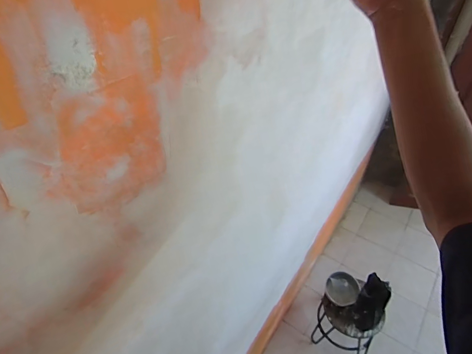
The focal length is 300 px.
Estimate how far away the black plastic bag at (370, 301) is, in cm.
159.8
